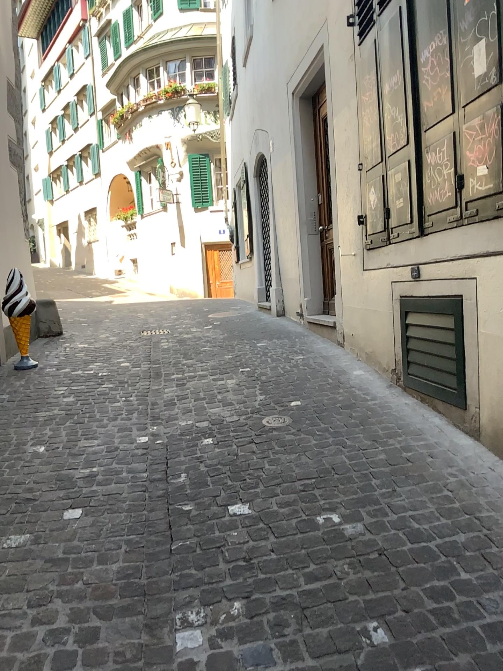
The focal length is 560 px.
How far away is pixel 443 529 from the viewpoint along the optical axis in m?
2.24

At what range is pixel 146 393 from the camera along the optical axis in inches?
172

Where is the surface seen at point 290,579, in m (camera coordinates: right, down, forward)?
(0.14, 0.89, 2.03)

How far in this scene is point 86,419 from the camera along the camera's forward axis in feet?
12.6

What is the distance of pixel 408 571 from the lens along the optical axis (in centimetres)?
201

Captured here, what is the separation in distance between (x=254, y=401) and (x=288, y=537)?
175cm

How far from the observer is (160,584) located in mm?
2068

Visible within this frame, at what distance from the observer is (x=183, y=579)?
2090mm

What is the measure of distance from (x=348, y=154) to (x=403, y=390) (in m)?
2.12

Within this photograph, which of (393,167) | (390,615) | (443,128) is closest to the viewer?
(390,615)

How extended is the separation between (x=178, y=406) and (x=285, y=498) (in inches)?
63.0

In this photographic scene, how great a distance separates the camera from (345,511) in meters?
2.44

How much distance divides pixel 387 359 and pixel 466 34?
2.27 metres

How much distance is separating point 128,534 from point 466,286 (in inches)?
83.1

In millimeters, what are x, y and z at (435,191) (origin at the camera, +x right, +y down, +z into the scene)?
(1039, -809, 3186)

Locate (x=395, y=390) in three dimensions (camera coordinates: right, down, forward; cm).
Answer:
(104, 41, 405)

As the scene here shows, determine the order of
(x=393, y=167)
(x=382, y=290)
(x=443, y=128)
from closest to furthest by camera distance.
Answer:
(x=443, y=128)
(x=393, y=167)
(x=382, y=290)

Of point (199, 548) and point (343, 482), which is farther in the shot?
point (343, 482)

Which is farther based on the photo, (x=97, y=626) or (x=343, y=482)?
(x=343, y=482)

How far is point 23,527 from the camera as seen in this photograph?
2.49 metres

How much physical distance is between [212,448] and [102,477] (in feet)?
2.10

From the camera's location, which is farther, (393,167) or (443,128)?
(393,167)

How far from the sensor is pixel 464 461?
2.80m
